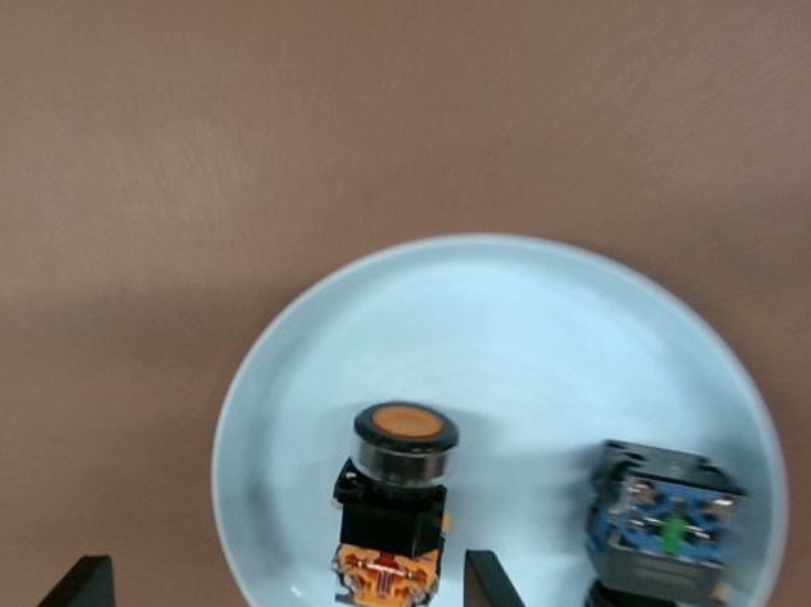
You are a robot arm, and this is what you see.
What move do the gripper fingers need, in their own frame, to reach the pale blue round plate at 510,314? Measure in millimeters. Reply in plain English. Answer: The three-part move needed to put the fingertips on the pale blue round plate at 510,314 is 70 millimetres right, 69 millimetres up and 38 millimetres forward.
